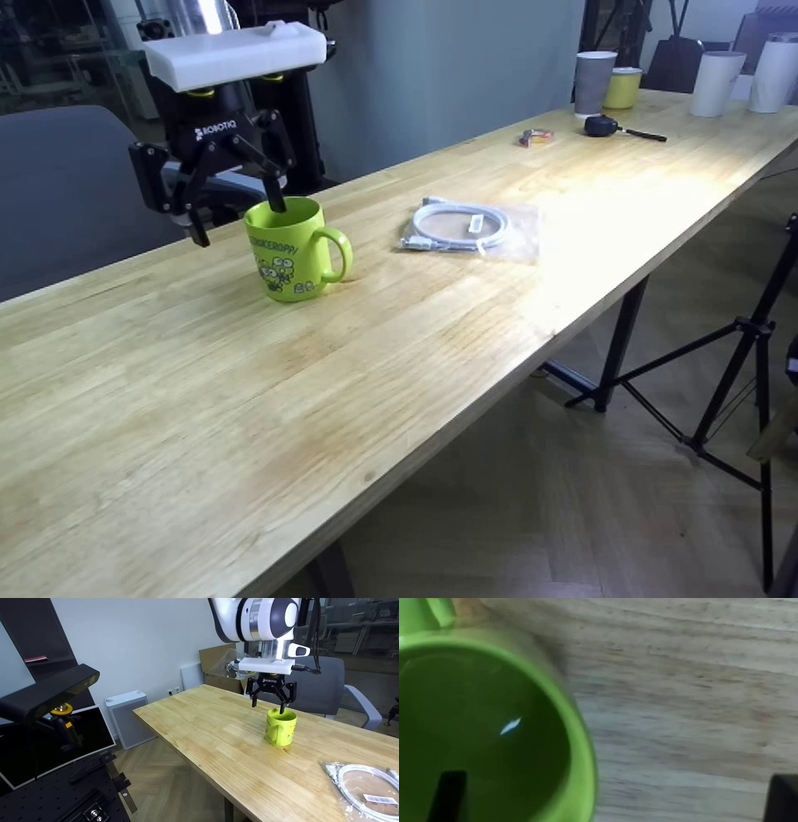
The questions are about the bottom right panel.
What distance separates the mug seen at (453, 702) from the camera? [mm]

238 millimetres

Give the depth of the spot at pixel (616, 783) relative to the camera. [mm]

264 millimetres

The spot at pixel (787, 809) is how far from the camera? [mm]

156 millimetres

